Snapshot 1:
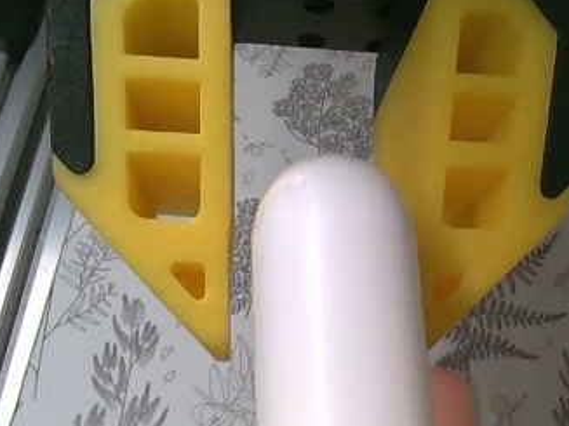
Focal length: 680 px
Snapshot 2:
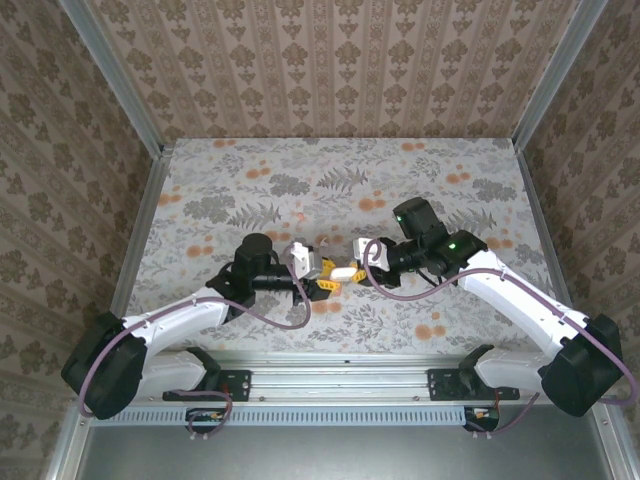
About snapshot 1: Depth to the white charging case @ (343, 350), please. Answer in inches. The white charging case @ (343, 350) sits about 3.0 inches away.
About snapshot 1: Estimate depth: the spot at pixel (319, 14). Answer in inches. Somewhere near 5.7 inches.
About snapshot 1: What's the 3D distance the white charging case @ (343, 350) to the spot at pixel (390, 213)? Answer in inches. Just about 0.7 inches.
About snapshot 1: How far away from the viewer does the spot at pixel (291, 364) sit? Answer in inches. Its depth is about 3.0 inches.
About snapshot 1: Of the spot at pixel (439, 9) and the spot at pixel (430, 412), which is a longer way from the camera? That would be the spot at pixel (439, 9).
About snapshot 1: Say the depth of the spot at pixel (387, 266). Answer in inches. About 3.2 inches from the camera.
